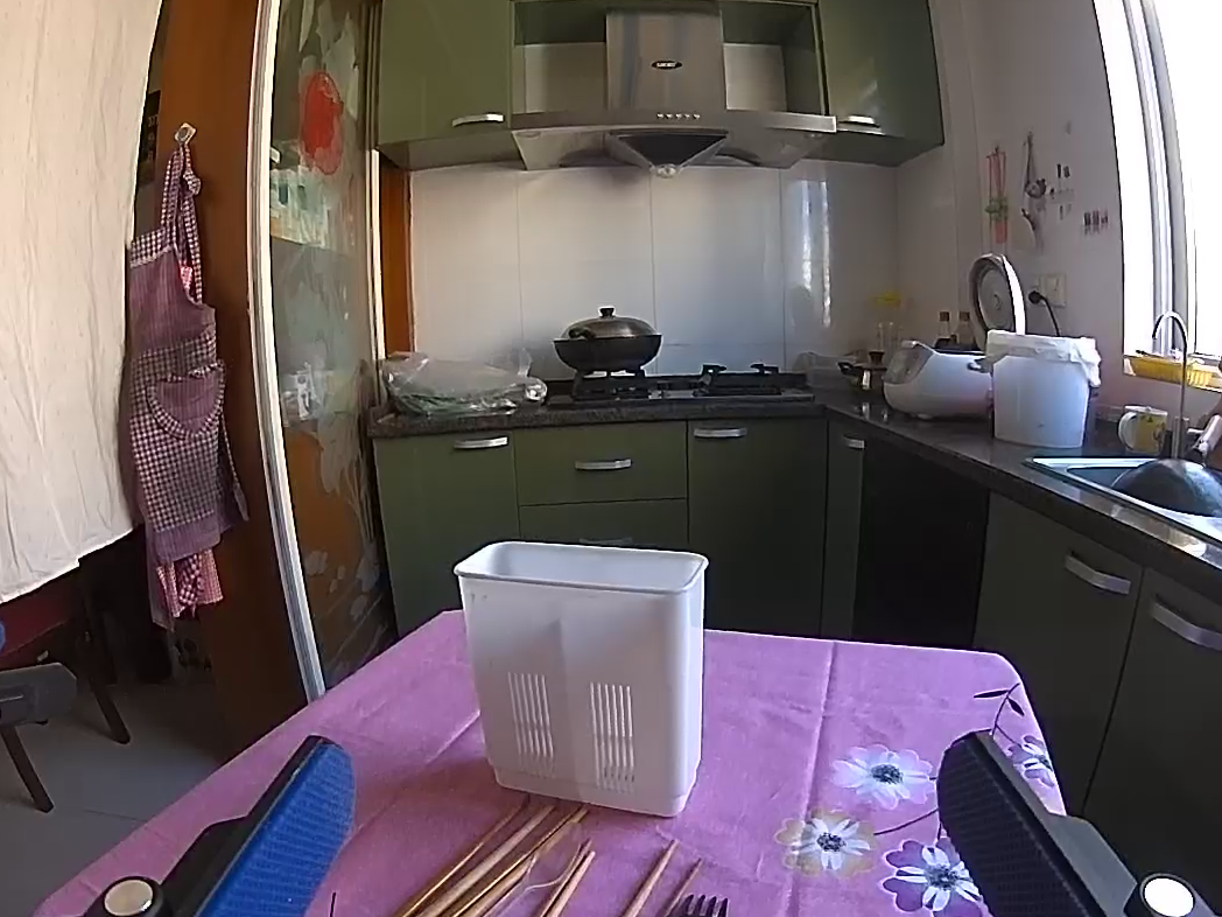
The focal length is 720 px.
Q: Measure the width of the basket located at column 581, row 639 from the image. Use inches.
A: 6 inches.
